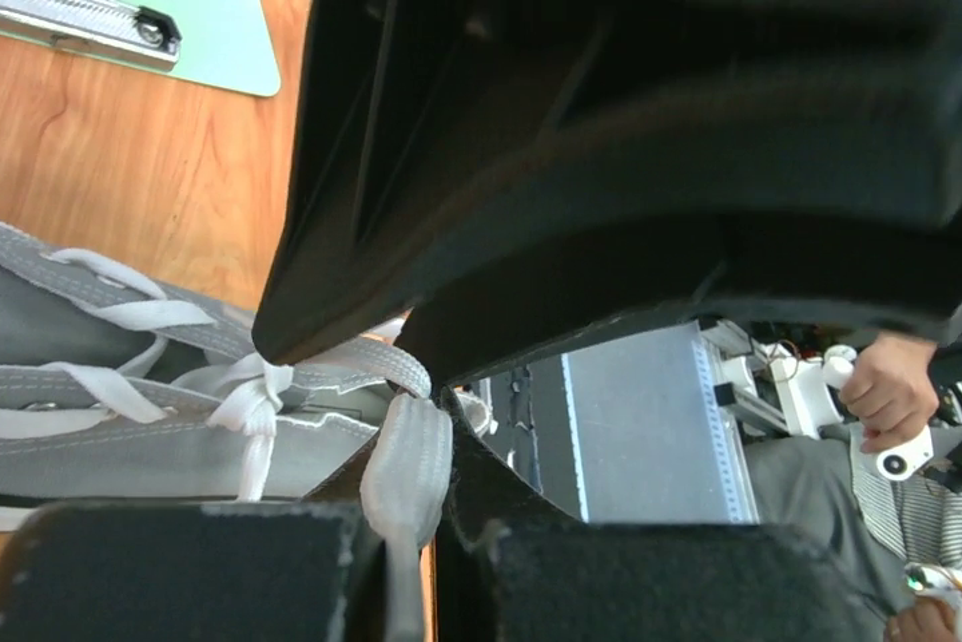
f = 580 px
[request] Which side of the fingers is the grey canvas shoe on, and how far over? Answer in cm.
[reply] left by 10.0cm
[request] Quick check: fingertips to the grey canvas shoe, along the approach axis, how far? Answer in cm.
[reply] 0.7cm
